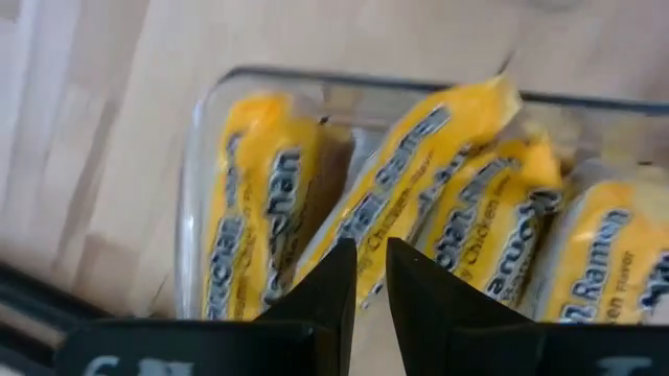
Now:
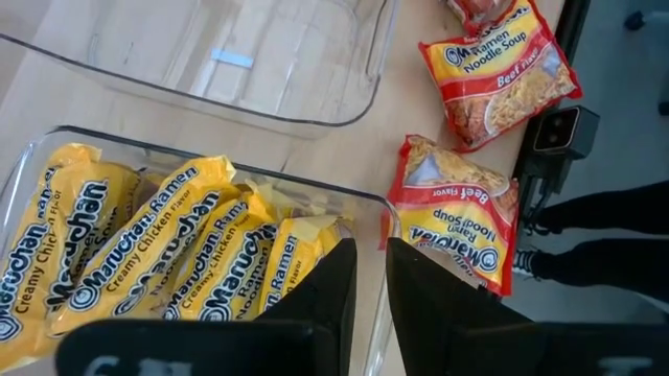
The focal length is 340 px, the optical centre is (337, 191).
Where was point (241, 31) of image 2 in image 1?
out of view
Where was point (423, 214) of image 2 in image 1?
out of view
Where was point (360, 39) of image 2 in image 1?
out of view
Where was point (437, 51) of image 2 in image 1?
out of view
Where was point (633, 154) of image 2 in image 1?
out of view
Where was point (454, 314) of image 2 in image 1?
on the gripper
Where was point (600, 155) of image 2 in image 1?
out of view
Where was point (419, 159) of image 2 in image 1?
out of view
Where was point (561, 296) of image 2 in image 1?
out of view
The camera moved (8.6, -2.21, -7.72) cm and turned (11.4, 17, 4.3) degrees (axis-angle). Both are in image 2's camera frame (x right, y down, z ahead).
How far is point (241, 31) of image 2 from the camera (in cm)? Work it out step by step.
Match in image 1: out of view, so can't triangulate
Estimated depth ≈ 32.2 cm
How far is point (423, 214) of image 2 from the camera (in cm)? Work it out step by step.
Match in image 1: out of view, so can't triangulate
Estimated depth ≈ 29.4 cm
